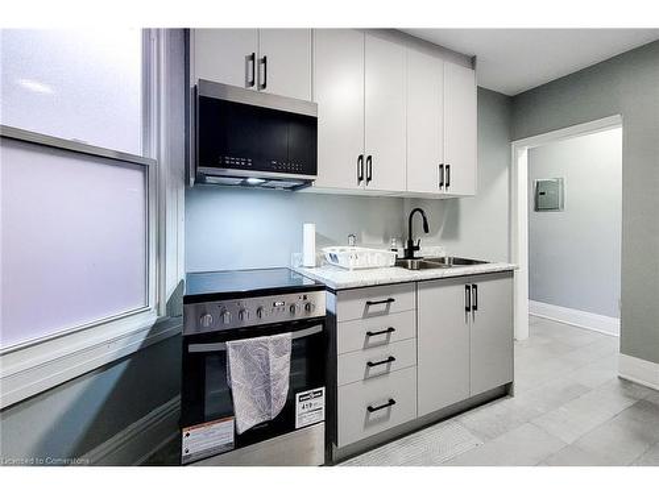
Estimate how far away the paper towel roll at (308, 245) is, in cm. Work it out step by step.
Edges: (309, 222), (309, 267)
Actual size ≈ 27.7 cm
Size in pixels = 267 − 222 = 45 px
Focal length ≈ 310 px
Depth = focal length × actual size ÷ size in pixels = 310 × 27.7 ÷ 45 = 190.8 cm
